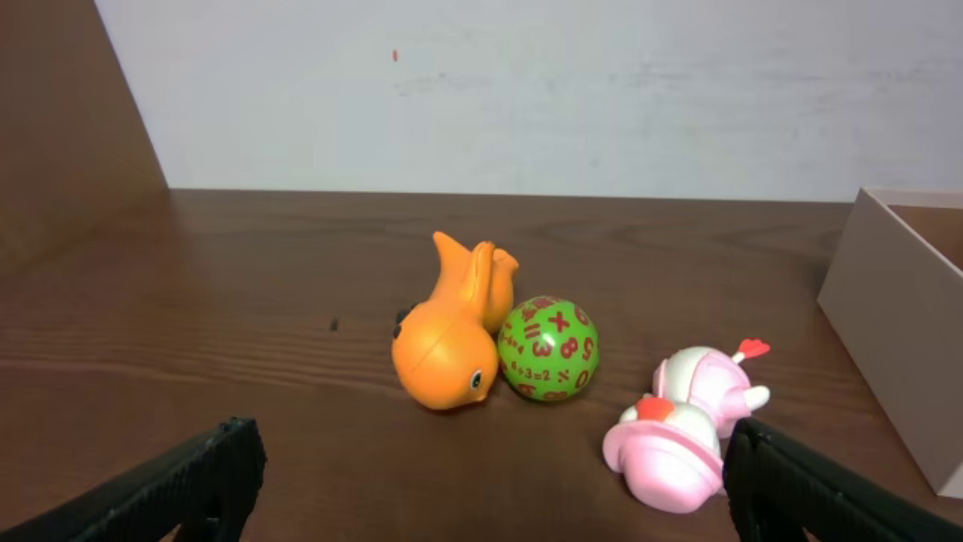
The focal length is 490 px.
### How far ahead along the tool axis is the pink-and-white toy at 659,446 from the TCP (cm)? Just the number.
11.1

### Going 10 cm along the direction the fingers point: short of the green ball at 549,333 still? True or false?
True

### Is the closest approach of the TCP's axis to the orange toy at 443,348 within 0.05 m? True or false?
False

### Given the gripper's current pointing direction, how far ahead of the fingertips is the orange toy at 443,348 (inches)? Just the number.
6.8

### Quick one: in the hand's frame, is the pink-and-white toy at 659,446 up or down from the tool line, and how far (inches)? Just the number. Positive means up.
-4.5

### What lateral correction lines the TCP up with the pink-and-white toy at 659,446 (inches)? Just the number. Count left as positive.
-3.5

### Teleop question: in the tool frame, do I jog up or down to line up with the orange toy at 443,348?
down

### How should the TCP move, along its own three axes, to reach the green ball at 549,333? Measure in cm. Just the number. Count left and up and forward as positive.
[-3.9, -9.2, 17.9]

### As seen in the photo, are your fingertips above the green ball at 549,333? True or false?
False

